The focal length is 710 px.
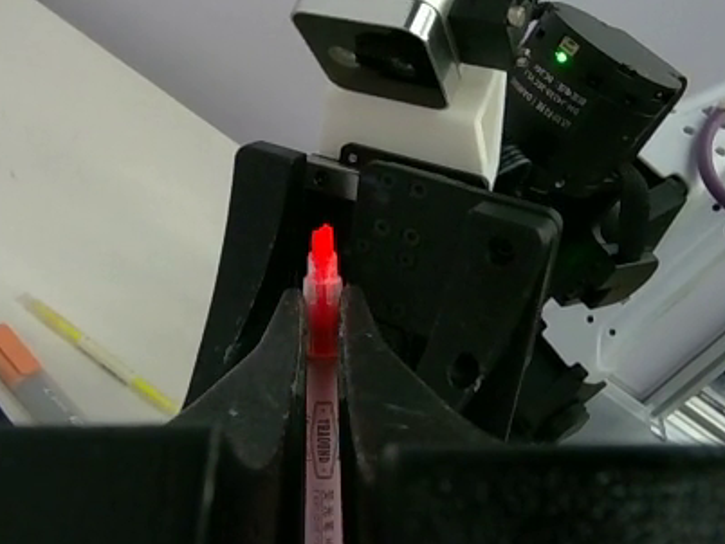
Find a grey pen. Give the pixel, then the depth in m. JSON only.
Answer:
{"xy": [45, 397], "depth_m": 0.445}

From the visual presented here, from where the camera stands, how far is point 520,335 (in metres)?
0.20

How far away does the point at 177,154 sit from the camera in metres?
0.75

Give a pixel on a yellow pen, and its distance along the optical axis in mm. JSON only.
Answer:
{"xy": [96, 350], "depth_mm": 503}

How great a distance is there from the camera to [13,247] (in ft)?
1.73

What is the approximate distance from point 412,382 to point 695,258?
47.1 centimetres

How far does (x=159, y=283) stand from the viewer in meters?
0.59

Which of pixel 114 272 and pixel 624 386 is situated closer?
pixel 114 272

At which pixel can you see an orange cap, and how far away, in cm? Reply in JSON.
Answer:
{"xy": [11, 353], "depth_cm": 44.8}

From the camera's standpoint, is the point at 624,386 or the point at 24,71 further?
the point at 624,386

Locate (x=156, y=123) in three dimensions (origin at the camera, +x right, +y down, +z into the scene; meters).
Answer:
(-0.231, -0.167, 0.771)

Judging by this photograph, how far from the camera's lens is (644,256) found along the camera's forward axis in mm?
329

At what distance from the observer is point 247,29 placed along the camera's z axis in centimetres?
84.1

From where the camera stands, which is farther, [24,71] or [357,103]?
[24,71]

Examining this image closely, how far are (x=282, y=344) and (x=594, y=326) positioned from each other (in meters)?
0.47

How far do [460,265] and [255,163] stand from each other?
2.86 inches

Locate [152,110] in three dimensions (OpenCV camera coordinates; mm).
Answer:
(-240, -184, 785)

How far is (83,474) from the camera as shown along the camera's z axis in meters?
0.03

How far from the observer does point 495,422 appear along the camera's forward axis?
0.20m

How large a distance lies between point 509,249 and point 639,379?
808 millimetres
